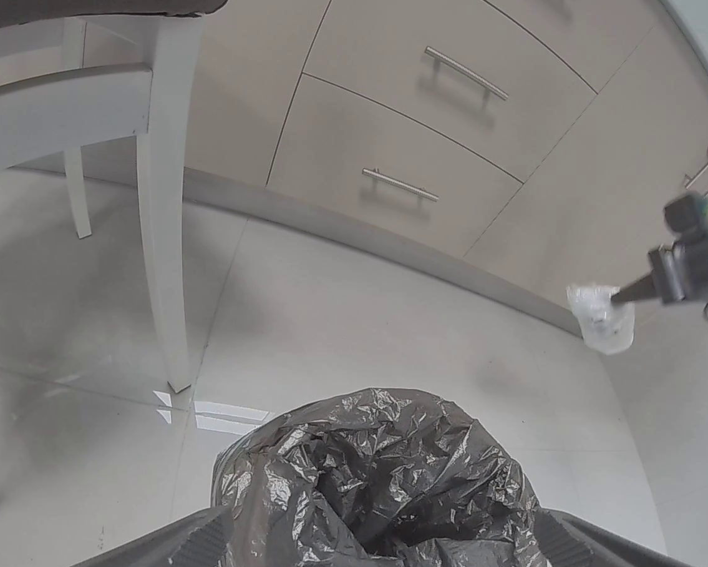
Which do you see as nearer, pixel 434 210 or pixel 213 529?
pixel 213 529

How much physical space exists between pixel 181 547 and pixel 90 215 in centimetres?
72.5

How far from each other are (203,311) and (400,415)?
1.344ft

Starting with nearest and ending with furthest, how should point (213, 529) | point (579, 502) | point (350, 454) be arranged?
point (213, 529) < point (350, 454) < point (579, 502)

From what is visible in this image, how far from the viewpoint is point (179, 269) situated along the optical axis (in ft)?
0.888

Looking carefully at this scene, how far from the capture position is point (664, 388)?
0.737 metres

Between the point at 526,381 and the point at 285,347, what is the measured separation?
605mm

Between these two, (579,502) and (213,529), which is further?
(579,502)

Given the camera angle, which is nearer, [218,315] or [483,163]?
[218,315]

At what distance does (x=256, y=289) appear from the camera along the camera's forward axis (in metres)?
0.590

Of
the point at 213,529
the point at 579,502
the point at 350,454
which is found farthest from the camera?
the point at 579,502

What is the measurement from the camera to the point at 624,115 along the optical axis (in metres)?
0.471

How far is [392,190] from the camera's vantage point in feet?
2.068

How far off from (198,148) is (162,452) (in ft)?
1.660

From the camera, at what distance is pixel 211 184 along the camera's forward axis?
65.9 centimetres

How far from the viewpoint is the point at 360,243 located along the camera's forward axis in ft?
2.576

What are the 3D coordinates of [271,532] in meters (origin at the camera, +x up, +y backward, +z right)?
(-0.130, -0.137, -0.047)

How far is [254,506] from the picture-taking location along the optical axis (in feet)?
0.491

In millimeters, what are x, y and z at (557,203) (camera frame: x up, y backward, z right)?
(189, -623, 429)

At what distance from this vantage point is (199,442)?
365 millimetres

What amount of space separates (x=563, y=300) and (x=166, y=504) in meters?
1.016

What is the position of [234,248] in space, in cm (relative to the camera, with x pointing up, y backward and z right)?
(7.4, -64.0, -23.8)

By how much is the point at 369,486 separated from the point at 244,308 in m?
0.403
